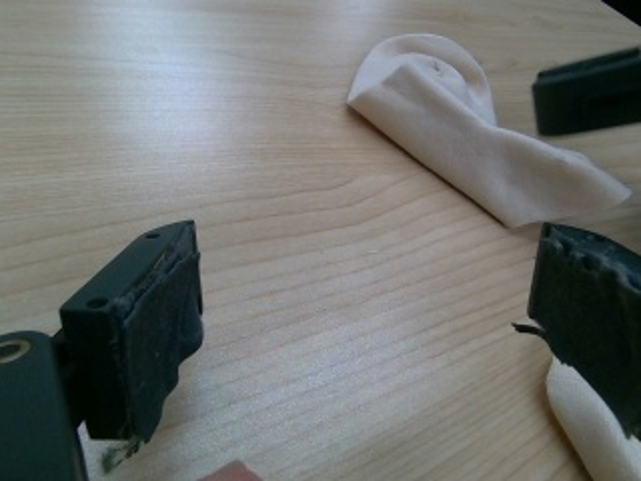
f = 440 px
* **Distance (the point at (227, 31), the point at (635, 425)) (cm):** 23
* **Distance (the point at (575, 93), the point at (111, 151)) (cm):** 18
* **Distance (the point at (45, 25), the point at (573, 413)) (cm):** 25
* **camera range to the point at (575, 93) (cm):** 17
* **the point at (573, 413) depth value (cm):** 13
* **range to the point at (635, 425) (cm):** 7
